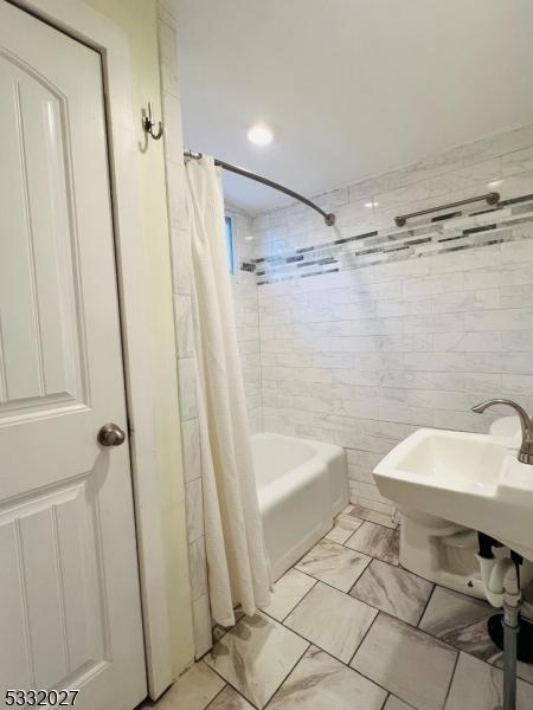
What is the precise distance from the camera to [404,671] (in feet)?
3.81

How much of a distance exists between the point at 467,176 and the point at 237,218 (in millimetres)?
1540

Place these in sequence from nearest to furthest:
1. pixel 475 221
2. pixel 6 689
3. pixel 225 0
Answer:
pixel 6 689 → pixel 225 0 → pixel 475 221

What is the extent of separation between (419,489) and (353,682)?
0.77 metres

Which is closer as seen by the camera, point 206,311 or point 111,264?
point 111,264

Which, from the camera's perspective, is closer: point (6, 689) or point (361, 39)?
point (6, 689)

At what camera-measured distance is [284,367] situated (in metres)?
2.57

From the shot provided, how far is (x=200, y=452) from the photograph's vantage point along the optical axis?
1.19m

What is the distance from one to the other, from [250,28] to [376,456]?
2213mm

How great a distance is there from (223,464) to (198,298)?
639mm

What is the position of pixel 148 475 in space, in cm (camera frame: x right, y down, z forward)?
(-37, 38, 102)

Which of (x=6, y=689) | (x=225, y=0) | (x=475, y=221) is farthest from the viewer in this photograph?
(x=475, y=221)

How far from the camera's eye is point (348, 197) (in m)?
2.18

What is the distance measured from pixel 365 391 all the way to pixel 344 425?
30cm

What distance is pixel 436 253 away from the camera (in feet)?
6.18

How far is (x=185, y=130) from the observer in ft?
5.22

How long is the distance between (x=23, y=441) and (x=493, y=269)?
6.96 ft

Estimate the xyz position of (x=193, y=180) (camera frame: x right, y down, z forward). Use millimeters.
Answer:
(-270, -647, 1215)

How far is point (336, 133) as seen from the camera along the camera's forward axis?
64.8 inches

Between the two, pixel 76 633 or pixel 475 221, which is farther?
pixel 475 221

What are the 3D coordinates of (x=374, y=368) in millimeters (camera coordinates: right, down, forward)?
(709, 89, 2145)

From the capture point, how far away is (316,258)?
7.72 feet

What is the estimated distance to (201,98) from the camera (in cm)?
139
